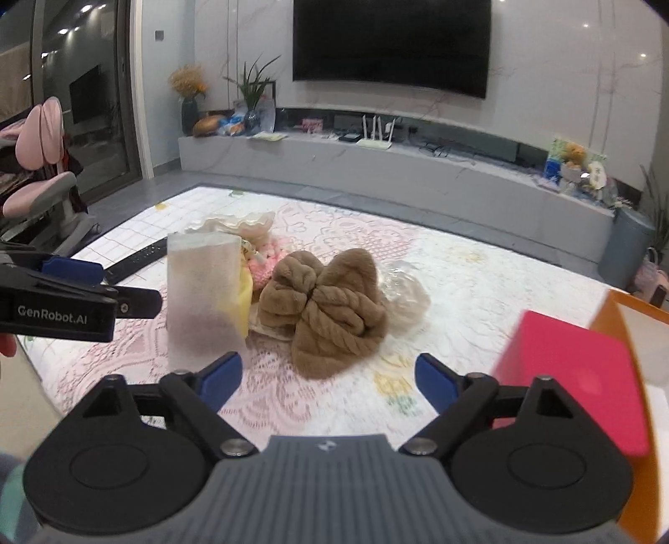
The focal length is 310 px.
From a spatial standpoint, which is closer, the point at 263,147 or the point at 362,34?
the point at 362,34

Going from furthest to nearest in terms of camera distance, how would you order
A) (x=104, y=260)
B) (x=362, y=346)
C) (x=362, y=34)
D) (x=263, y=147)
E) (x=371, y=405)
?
(x=263, y=147)
(x=362, y=34)
(x=104, y=260)
(x=362, y=346)
(x=371, y=405)

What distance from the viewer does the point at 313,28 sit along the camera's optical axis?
1.44m

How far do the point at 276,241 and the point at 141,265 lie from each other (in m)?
0.26

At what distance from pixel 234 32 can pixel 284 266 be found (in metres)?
2.40

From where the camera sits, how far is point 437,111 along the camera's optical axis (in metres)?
1.55

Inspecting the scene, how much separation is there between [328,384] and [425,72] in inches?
67.13

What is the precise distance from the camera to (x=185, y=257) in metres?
0.29

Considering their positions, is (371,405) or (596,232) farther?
(596,232)

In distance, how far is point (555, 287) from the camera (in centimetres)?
43.9

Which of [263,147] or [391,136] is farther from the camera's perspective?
[263,147]

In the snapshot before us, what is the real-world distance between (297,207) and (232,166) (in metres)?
1.72

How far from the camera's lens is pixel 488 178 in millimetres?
1411

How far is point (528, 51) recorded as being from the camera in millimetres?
1088

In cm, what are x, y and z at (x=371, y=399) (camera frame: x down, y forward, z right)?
(11.3, 28.5, 3.9)

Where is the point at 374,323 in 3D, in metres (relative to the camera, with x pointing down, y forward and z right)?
(0.043, 0.316, 0.044)

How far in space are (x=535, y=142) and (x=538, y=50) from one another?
0.56m

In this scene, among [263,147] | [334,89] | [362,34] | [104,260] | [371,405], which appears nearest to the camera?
[371,405]

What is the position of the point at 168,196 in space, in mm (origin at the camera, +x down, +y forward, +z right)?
(-563, 1848, -1092)

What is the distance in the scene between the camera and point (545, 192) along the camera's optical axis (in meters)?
1.29

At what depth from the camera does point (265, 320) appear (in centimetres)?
30.9

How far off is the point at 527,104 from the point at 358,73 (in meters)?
0.98

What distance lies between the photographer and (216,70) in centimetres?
194.2
